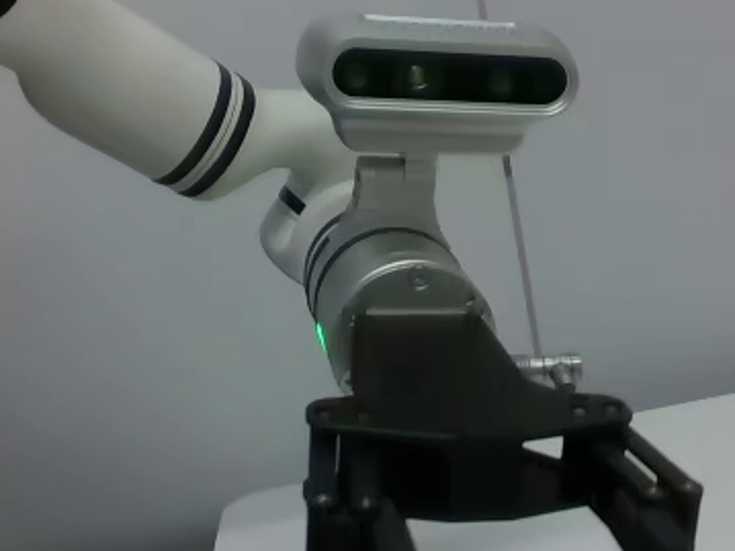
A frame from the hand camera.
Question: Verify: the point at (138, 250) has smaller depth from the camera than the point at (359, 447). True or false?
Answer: False

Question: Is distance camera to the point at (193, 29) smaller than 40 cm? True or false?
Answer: False

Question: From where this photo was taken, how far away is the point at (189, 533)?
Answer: About 93.9 cm

